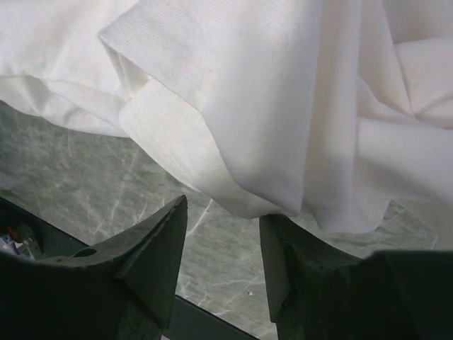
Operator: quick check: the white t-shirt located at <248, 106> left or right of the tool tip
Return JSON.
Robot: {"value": "right"}
